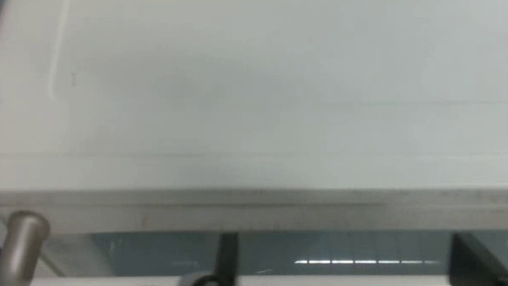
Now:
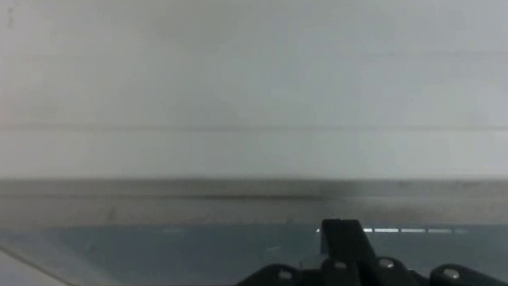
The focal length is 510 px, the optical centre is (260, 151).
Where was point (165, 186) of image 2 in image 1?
[187, 195]
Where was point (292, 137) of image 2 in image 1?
[281, 159]
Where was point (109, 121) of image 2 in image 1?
[146, 148]
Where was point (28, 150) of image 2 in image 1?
[87, 169]
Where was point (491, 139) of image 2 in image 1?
[426, 159]
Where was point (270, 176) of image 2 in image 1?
[265, 186]
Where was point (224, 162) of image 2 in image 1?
[231, 177]
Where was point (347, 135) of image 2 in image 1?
[322, 157]
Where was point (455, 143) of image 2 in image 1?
[400, 162]
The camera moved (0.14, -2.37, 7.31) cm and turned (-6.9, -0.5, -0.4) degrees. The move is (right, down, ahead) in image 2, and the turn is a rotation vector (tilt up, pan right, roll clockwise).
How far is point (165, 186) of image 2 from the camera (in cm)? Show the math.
In image 1: (187, 195)
Lens distortion: small
Corrected for the turn = (187, 195) rotated by (6.9, 0.5, 0.4) degrees = (192, 133)
Parallax in y = 133 - 186 = -53 px
Pixels from centre = 133 - 151 = -18 px
Depth = (focal length * move down - pixels from centre * move ahead) / parallax = (510 * (-2.37) - (-18) * 7.31) / (-53) = (-1208.7 - (-131.58)) / (-53) = -1077.12 / (-53) = 20.3 cm
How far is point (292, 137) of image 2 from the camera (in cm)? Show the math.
In image 1: (281, 159)
Lens distortion: small
Corrected for the turn = (281, 159) rotated by (6.9, 0.5, 0.4) degrees = (286, 98)
Parallax in y = 98 - 137 = -39 px
Pixels from centre = 98 - 151 = -53 px
Depth = (focal length * move down - pixels from centre * move ahead) / parallax = (510 * (-2.37) - (-53) * 7.31) / (-39) = (-1208.7 - (-387.43)) / (-39) = -821.27 / (-39) = 21.1 cm
